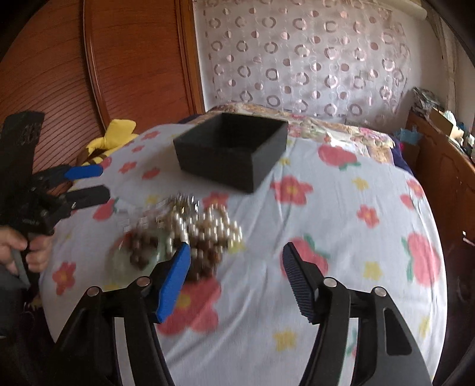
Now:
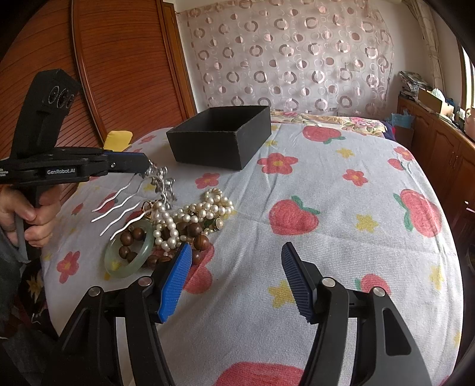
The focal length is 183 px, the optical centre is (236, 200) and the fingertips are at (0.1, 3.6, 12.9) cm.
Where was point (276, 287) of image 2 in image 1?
[280, 333]
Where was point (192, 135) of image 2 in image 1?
[203, 150]
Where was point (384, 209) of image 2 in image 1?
[390, 256]
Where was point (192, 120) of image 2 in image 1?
[202, 125]
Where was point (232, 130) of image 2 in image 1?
[249, 152]
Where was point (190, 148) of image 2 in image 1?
[198, 161]
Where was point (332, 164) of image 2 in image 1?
[347, 198]
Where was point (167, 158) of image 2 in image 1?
[171, 163]
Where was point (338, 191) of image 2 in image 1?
[350, 232]
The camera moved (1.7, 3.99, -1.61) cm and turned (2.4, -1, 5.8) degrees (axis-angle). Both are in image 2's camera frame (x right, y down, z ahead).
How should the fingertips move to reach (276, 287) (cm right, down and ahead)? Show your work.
Same point in image 1: (280, 333)
Lens distortion: too large to triangulate
Depth ≈ 12.2 cm
Right of the camera ≈ 2.9 cm
Down from the camera ≈ 6.5 cm
Offset = (right, down, depth) - fingertips = (2.9, 6.5, 12.2) - (0.1, 3.6, 12.9) = (2.8, 2.9, -0.7) cm
Between the fingers? no
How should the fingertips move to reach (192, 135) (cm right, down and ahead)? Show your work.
Same point in image 1: (203, 150)
Lens distortion: too large to triangulate
Depth ≈ 23.8 cm
Right of the camera ≈ -6.1 cm
Down from the camera ≈ -9.0 cm
Offset = (right, down, depth) - fingertips = (-6.1, -9.0, 23.8) - (0.1, 3.6, 12.9) = (-6.2, -12.6, 10.9) cm
Between the fingers? no
